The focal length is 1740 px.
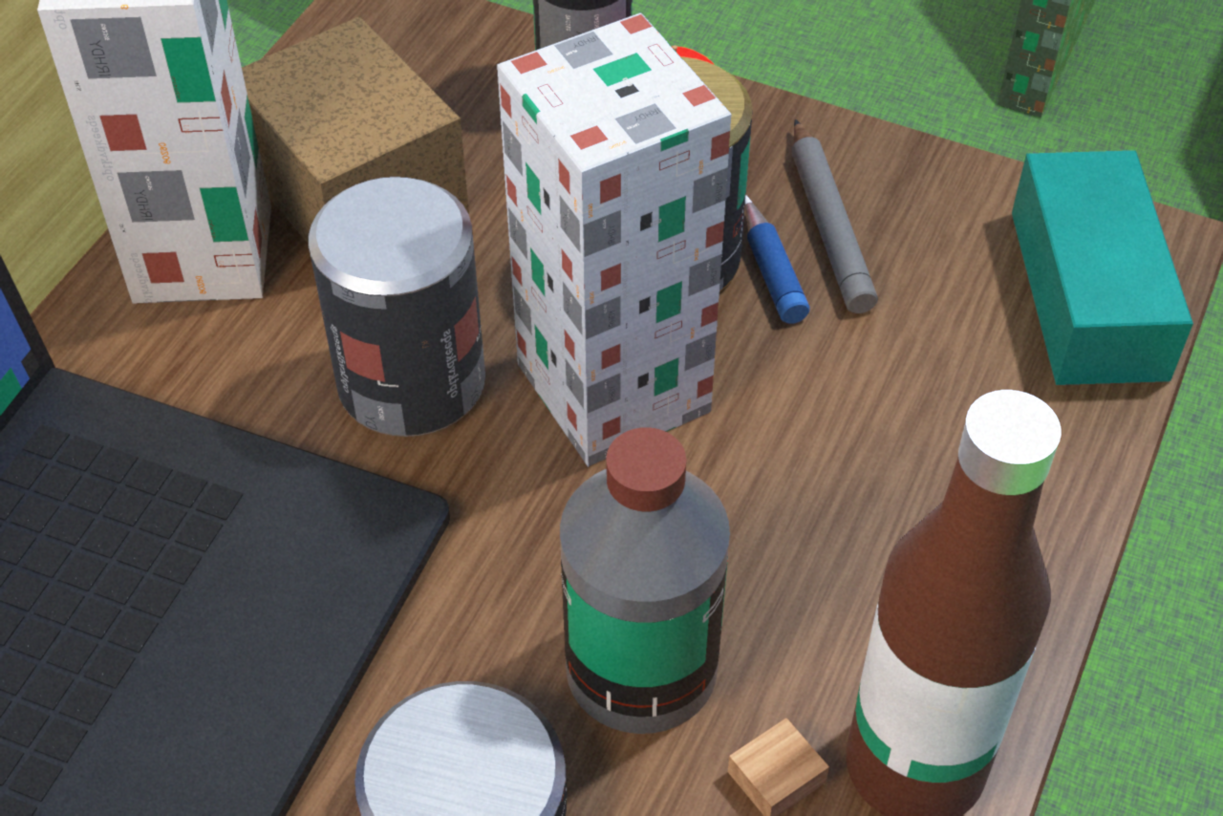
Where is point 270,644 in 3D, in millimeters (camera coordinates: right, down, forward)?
(-149, 104, 762)

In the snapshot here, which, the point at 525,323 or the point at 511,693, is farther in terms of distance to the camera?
the point at 525,323

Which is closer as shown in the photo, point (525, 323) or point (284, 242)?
point (525, 323)

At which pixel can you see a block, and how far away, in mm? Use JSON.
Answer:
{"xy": [1100, 268], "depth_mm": 856}

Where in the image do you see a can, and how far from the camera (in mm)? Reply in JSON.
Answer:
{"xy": [399, 304], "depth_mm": 770}

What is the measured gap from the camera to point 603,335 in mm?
768

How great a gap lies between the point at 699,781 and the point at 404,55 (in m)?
0.49

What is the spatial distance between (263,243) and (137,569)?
0.21 m

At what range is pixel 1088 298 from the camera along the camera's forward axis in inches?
33.22

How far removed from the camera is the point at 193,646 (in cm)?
76.2

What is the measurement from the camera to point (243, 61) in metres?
2.46

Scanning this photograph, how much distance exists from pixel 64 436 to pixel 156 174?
13.3cm

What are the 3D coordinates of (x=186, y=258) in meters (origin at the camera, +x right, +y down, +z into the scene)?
(-0.215, -0.076, 0.880)

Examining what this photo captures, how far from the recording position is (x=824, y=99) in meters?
2.41

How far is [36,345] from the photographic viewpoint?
846 mm

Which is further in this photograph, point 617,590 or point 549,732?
point 549,732

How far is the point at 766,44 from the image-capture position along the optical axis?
2484mm

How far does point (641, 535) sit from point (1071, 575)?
24.6cm

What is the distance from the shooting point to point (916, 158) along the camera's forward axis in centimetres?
97.1
